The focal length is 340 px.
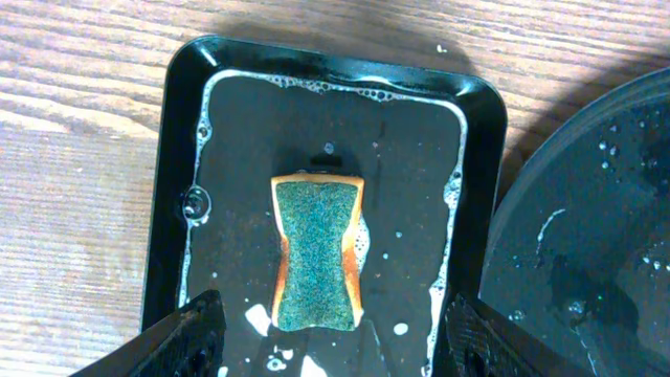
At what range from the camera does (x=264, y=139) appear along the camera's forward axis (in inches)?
8.47

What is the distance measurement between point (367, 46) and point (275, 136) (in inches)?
3.30

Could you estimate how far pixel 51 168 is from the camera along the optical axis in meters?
0.21

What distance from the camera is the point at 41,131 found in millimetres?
212

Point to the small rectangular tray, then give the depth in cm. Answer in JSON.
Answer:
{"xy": [179, 157], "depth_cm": 19.6}

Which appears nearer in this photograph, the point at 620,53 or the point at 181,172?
the point at 181,172

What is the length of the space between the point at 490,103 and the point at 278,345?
199mm

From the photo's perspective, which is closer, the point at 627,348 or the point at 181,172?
the point at 181,172

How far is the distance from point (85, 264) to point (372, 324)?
19.1 cm

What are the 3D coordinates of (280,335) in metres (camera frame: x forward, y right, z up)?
(0.223, -0.038, -0.096)

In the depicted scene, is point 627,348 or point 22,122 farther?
point 627,348

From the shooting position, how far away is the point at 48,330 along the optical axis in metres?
0.22

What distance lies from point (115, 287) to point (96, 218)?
0.153 ft

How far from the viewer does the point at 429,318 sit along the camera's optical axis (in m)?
0.23

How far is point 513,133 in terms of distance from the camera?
0.23m

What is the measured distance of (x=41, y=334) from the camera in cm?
21.9

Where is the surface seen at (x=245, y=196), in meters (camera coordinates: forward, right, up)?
(0.217, -0.059, -0.005)

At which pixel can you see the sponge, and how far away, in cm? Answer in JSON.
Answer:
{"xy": [317, 251], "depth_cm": 19.2}

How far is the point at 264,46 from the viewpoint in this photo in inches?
7.01
